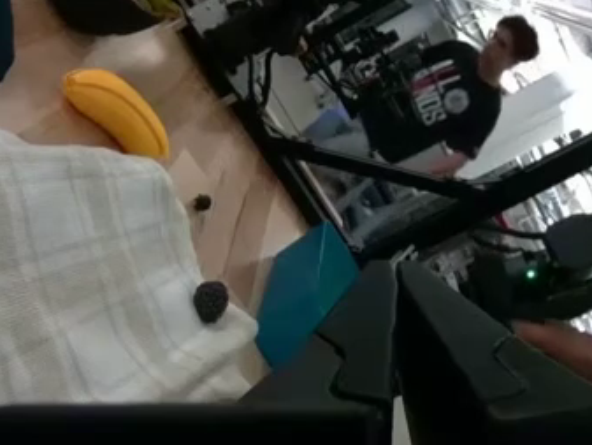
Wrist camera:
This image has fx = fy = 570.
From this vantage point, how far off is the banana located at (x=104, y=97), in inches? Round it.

The depth is 16 inches.

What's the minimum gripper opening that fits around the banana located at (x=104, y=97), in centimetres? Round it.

About 3 centimetres, judging by the image.

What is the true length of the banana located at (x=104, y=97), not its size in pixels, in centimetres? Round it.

Approximately 9 centimetres.

